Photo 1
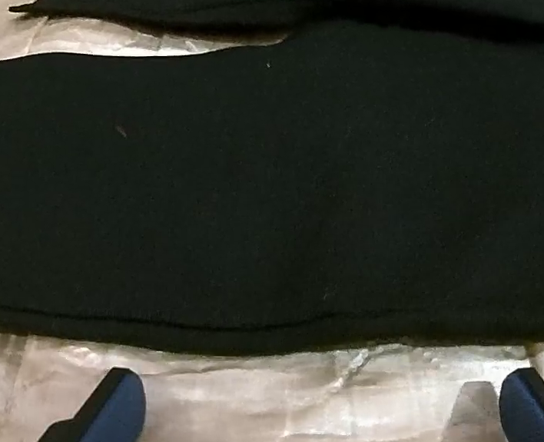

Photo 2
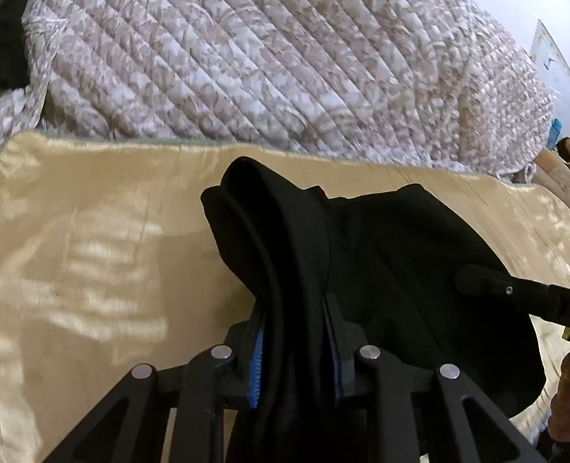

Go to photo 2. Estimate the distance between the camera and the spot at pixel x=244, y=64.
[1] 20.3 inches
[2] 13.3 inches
2
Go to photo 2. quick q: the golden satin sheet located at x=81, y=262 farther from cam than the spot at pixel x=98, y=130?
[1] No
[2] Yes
1
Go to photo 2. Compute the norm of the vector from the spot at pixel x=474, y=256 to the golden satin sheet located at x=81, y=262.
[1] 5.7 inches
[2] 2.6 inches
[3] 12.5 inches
3
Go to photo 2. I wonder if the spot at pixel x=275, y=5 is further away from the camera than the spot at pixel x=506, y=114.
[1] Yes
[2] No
2
